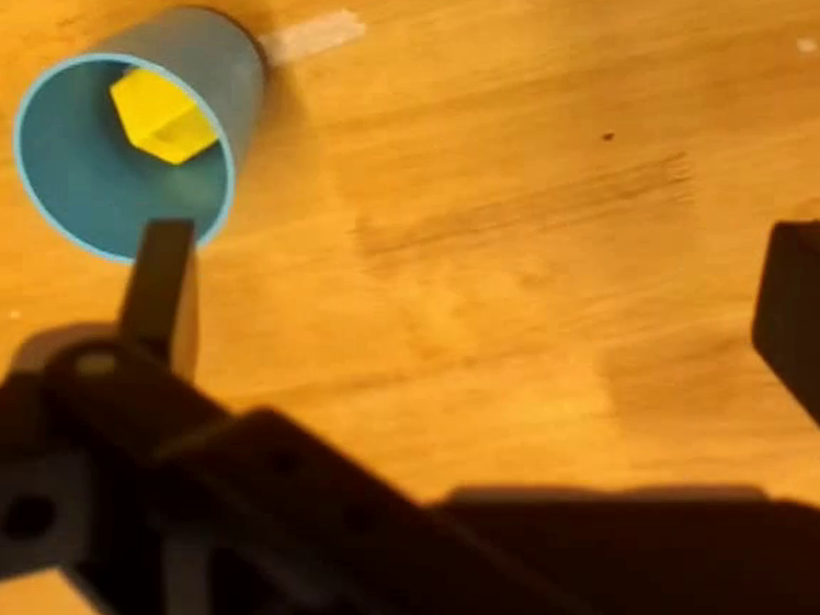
Prompt: Not the length, the width: how wide is the blue cup? Use centimetres. Answer in a sentence.
Response: The physical width of the blue cup comes out to 9.5 cm.

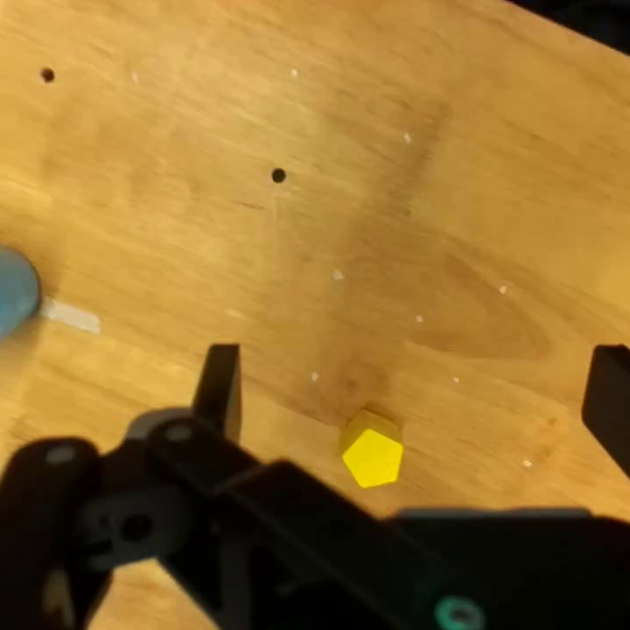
Prompt: Not the length, the width: how wide is the yellow cube? Use centimetres. Answer in a sentence.
Response: The physical width of the yellow cube comes out to 3.9 cm.

